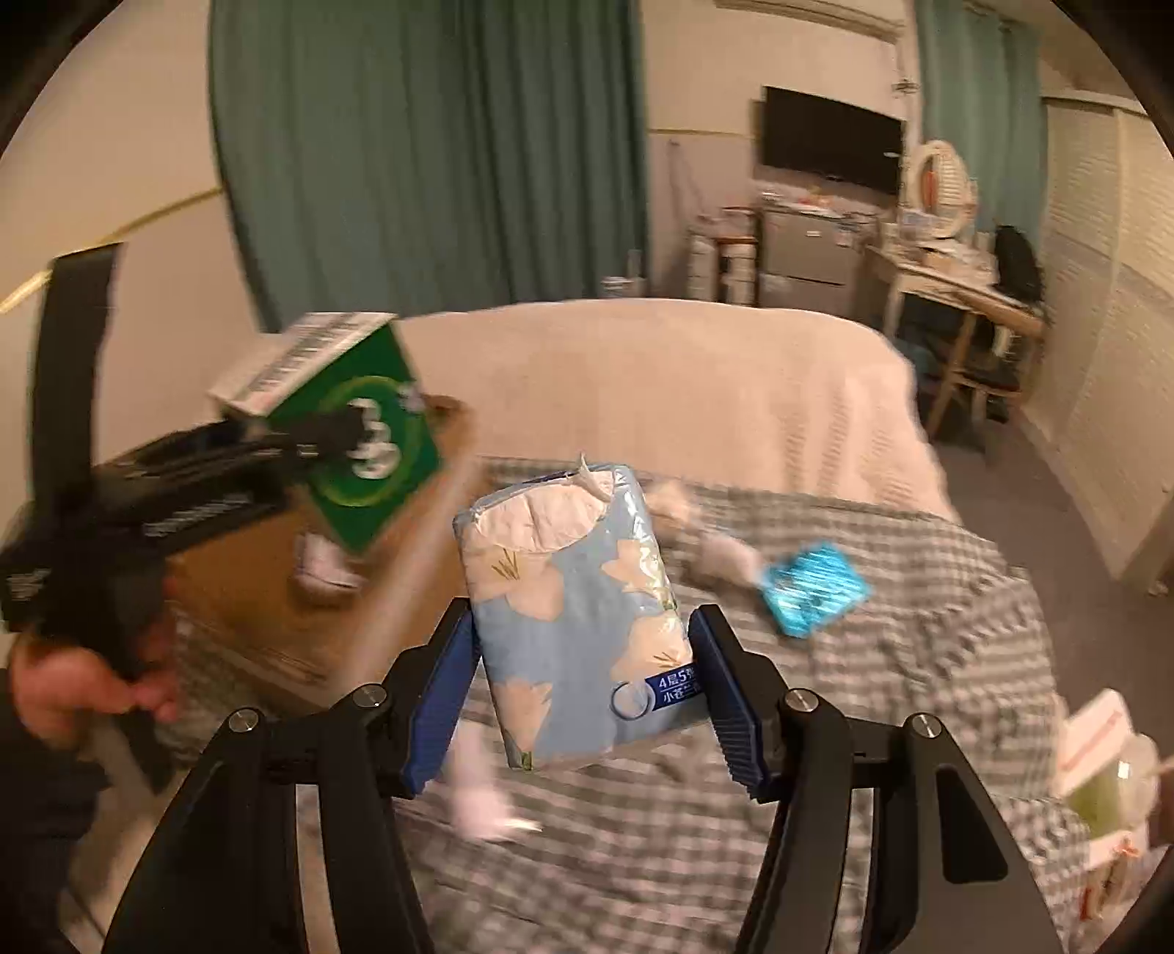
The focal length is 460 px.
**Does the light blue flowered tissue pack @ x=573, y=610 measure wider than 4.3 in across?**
no

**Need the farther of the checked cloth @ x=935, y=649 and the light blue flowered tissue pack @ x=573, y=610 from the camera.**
checked cloth

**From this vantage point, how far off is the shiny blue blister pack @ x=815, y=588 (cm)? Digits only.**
37.7

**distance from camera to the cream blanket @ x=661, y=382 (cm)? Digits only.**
57.4

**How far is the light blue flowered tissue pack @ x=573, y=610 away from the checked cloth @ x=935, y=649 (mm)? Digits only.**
400

